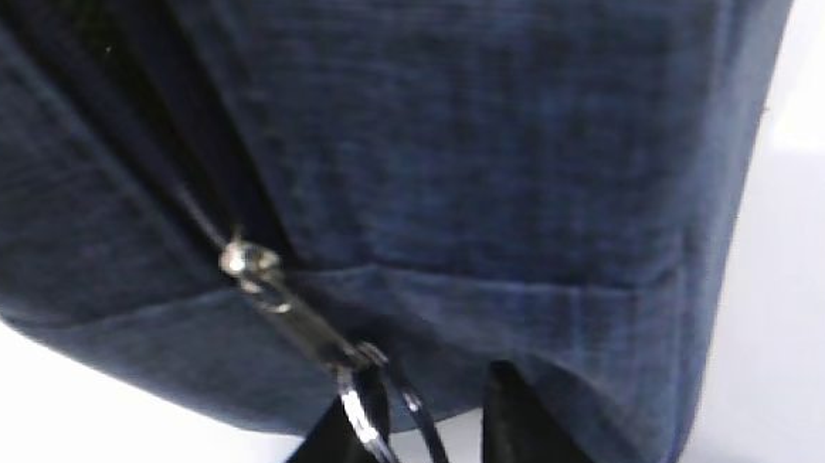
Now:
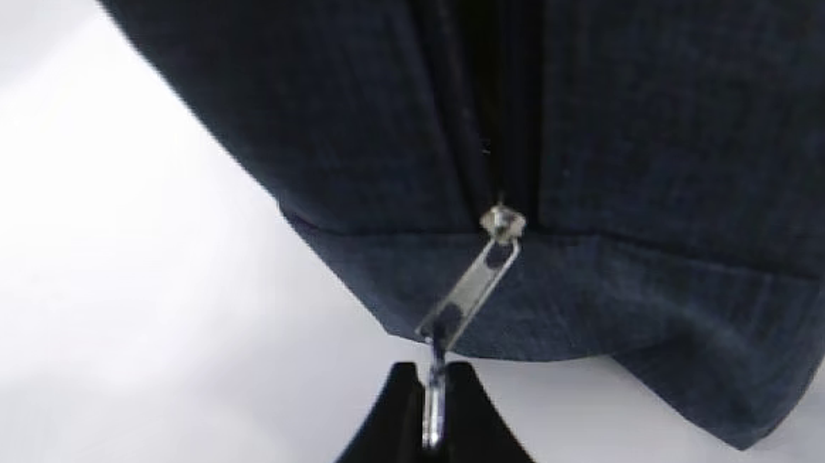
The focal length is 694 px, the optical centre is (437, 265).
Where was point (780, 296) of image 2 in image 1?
[596, 314]
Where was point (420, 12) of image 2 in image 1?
[10, 5]
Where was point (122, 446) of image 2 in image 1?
out of view
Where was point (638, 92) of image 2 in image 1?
[325, 76]
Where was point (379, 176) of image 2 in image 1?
[72, 236]
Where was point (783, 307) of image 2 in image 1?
[605, 327]
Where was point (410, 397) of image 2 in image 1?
on the gripper
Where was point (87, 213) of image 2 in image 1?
out of view
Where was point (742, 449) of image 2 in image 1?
out of view
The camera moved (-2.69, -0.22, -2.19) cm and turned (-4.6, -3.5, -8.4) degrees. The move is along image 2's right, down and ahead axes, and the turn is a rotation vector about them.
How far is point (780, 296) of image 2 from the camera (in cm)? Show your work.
Match in image 1: (596, 314)
Lens distortion: small
Corrected for the turn = (596, 314) rotated by (4.6, 3.5, 8.4) degrees = (636, 285)
Shift in x = 636 - 780 = -144 px
Pixels from centre = 636 - 437 = 199 px
Depth = (focal length · move right - pixels from centre · move ahead) / shift = (694 · (-2.69) - 199 · (-2.19)) / (-144) = (-1866.86 - (-435.81)) / (-144) = -1431.05 / (-144) = 9.9 cm
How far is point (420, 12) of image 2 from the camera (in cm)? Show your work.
Match in image 1: (10, 5)
Lens distortion: small
Corrected for the turn = (10, 5) rotated by (4.6, 3.5, 8.4) degrees = (98, -108)
Shift in x = 98 - 420 = -322 px
Pixels from centre = 98 - 437 = -339 px
Depth = (focal length · move right - pixels from centre · move ahead) / shift = (694 · (-2.69) - (-339) · (-2.19)) / (-322) = (-1866.86 - 742.41) / (-322) = -2609.27 / (-322) = 8.1 cm
